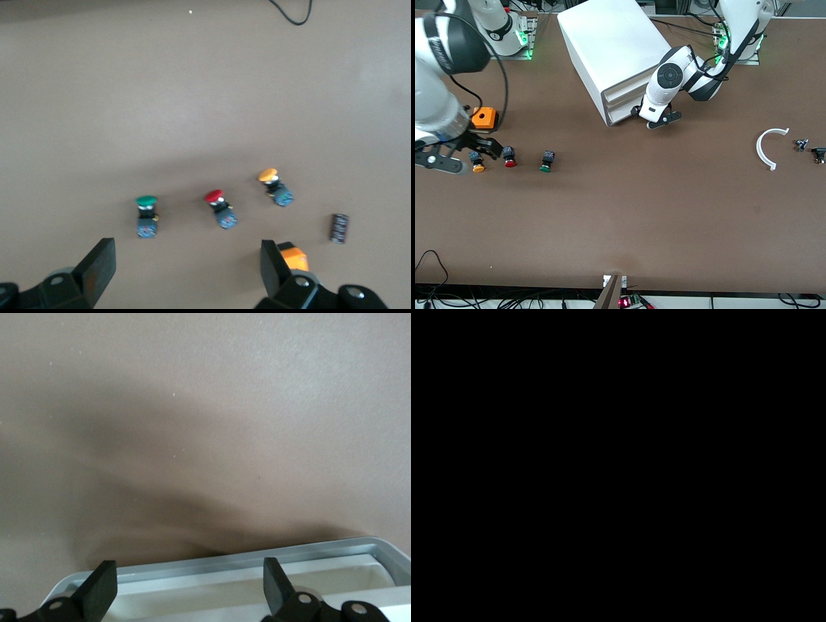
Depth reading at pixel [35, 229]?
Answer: 0.495 metres
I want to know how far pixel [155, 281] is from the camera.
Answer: 0.533 metres
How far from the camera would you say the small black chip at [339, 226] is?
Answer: 0.546 metres
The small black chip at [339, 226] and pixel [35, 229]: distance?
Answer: 0.642 metres
